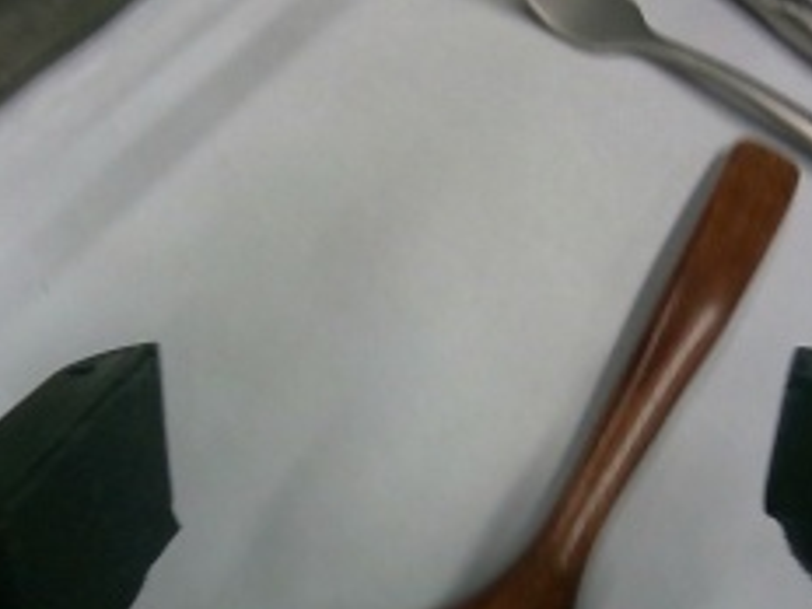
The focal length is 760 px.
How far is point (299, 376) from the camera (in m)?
0.14
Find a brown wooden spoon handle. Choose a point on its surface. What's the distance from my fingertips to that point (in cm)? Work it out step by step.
Where the fingertips would meet: at (464, 412), depth: about 11.4 cm
Brown wooden spoon handle: at (750, 194), depth: about 15.5 cm
Ahead = object depth - fingertip depth = 15.5 - 11.4 = 4.1 cm
Right of the fingertips: about 6.2 cm
Down from the fingertips: about -4.2 cm
Total distance = sqrt(ahead^2 + right^2 + down^2) = sqrt(4.1^2 + 6.2^2 + (-4.2)^2) = 8.5 cm
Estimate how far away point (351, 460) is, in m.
0.13
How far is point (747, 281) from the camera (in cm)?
14.8
